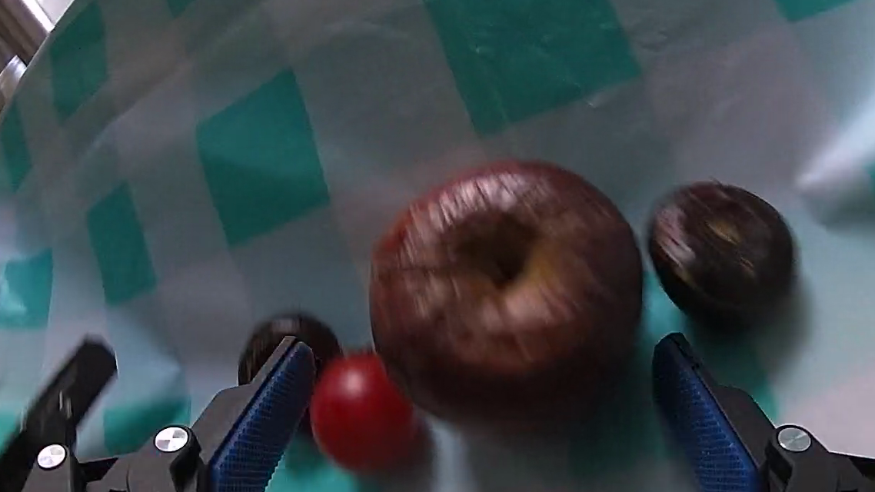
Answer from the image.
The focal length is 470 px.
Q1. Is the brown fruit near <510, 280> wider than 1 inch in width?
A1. Yes

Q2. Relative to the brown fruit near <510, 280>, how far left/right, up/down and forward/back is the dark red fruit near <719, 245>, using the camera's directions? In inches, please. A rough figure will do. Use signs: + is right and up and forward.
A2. (2, 0, 0)

